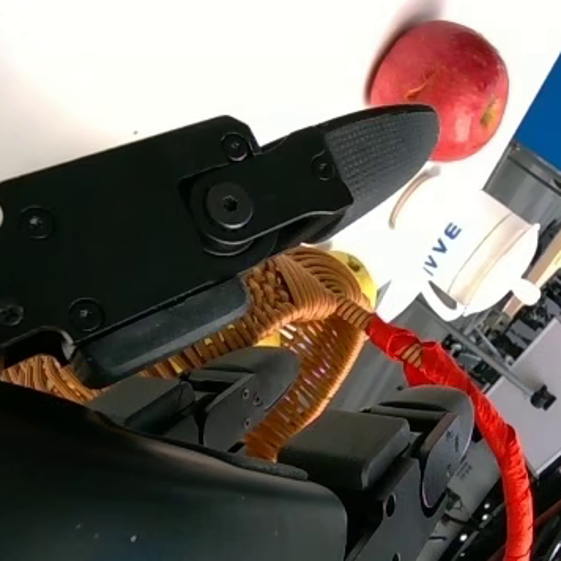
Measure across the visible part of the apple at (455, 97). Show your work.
Actual span: about 8.0 cm
Edge pixels: (390, 39), (495, 132)
Span in pixels = sqrt((495 - 390)^2 + (132 - 39)^2) = 140 px
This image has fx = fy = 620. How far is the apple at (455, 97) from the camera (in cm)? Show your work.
Depth = focal length * actual span / span in pixels = 620 * 8.0 / 140 = 35.4 cm
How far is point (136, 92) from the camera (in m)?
0.226
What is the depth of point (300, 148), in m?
0.088
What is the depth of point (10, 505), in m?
0.054
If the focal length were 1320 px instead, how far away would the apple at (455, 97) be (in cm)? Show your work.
Depth = focal length * actual span / span in pixels = 1320 * 8.0 / 140 = 75.4 cm
